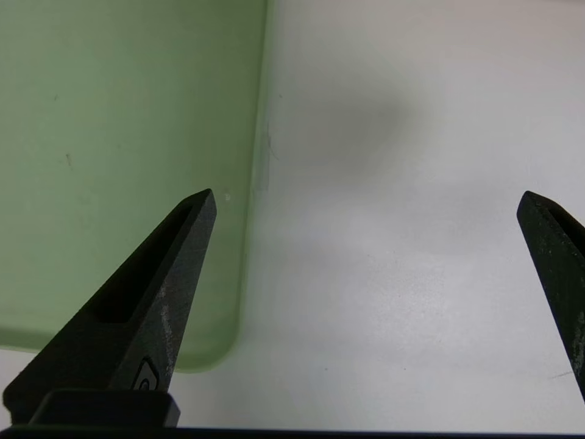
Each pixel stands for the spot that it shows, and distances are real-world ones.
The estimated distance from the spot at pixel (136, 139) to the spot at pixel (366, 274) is 5.8 in.
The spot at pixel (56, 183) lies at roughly 9.2 in from the camera.
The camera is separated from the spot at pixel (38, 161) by 9.1 in.
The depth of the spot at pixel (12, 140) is 9.1 in.
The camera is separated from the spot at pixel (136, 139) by 8.9 in.
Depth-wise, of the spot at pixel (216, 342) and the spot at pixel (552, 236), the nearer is the spot at pixel (552, 236).
